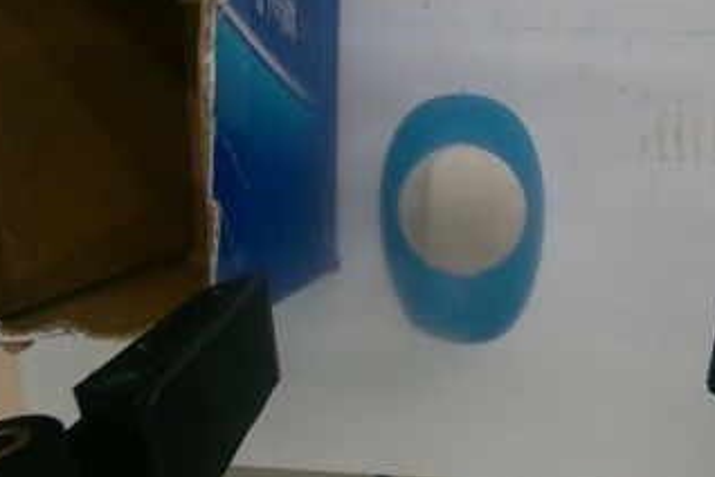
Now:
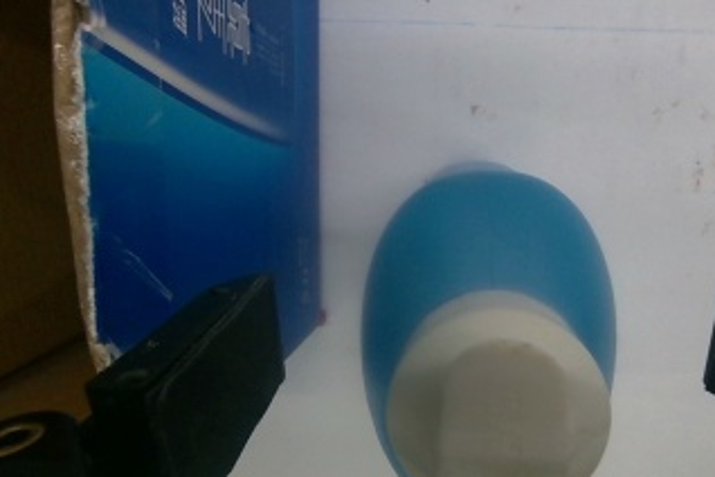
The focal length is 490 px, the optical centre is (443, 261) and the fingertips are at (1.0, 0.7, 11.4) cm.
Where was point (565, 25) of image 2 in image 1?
[534, 26]
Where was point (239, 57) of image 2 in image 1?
[289, 37]
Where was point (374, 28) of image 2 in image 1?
[382, 28]
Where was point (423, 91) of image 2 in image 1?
[421, 78]
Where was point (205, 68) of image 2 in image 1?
[271, 41]
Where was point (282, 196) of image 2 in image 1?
[310, 157]
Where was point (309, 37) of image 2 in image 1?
[332, 32]
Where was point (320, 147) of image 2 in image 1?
[338, 124]
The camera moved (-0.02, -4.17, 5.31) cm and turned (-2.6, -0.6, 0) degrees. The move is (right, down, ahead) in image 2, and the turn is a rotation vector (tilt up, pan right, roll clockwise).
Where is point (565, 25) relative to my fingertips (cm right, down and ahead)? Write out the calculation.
Same point in image 1: (534, 26)
Lens distortion: small
Without the rotation = (534, 26) rotated by (2.6, 0.6, 0) degrees = (542, -2)
Disparity in y = -2 - 25 = -27 px
Pixels from centre = -2 - 261 = -263 px
Depth = (focal length * move down - pixels from centre * move ahead) / disparity = (490 * (-4.17) - (-263) * 5.31) / (-27) = (-2043.3 - (-1396.53)) / (-27) = -646.77 / (-27) = 24.0 cm
Right of the camera = (x - centre x) * depth / focal length = (565 - 443) * 24.0 / 490 = 6.0 cm
Down from the camera = (y - centre y) * depth / focal length = (25 - 261) * 24.0 / 490 = -11.6 cm
From the fingertips = (right, down, depth) - fingertips = (6.0, -11.6, 24.0) - (1.0, 0.7, 11.4) = (5.0, -12.3, 12.6) cm
Is that point where the fingertips would close? no
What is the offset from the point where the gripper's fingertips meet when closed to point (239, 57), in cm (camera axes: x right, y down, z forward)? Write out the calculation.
Same point in image 1: (289, 37)
Lens distortion: small
Without the rotation = (289, 37) rotated by (2.6, 0.6, 0) degrees = (291, 10)
Disparity in x = 291 - 239 = 52 px
Pixels from centre = 291 - 443 = -152 px
Depth = (focal length * move right - pixels from centre * move ahead) / disparity = (490 * (-0.02) - (-152) * 5.31) / 52 = (-9.8 - (-807.12)) / 52 = 797.32 / 52 = 15.3 cm
Right of the camera = (x - centre x) * depth / focal length = (239 - 443) * 15.3 / 490 = -6.4 cm
Down from the camera = (y - centre y) * depth / focal length = (57 - 261) * 15.3 / 490 = -6.4 cm
From the fingertips = (right, down, depth) - fingertips = (-6.4, -6.4, 15.3) - (1.0, 0.7, 11.4) = (-7.4, -7.1, 3.9) cm
Is that point where the fingertips would close? no
